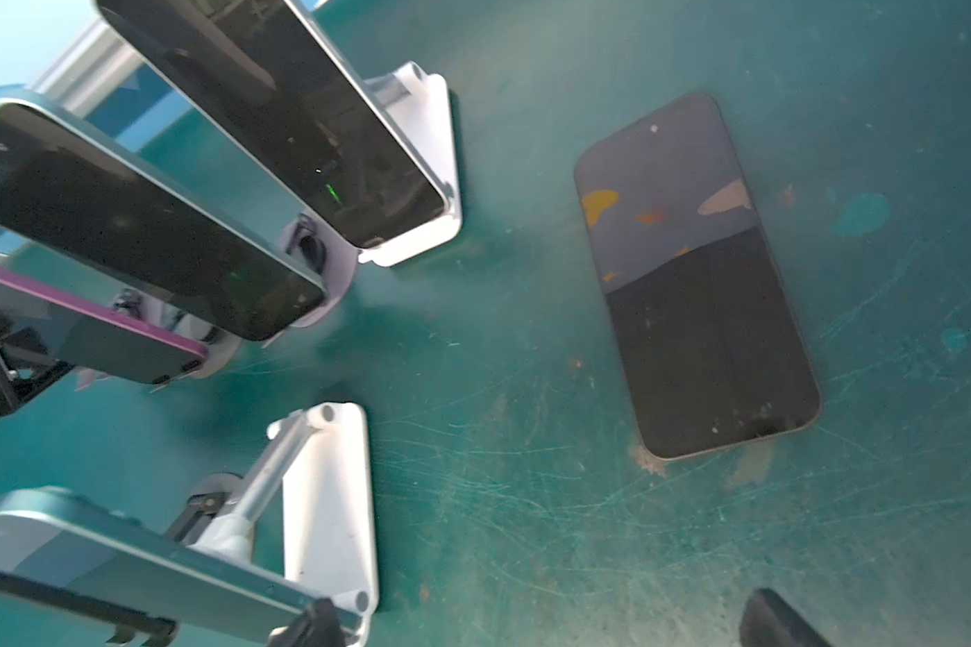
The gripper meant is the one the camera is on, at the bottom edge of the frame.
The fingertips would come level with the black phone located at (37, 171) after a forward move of 15 cm.
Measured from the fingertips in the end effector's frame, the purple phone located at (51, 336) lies 28 cm left, 3 cm down and 19 cm forward.
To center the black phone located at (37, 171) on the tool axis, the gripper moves 20 cm left and 6 cm up.
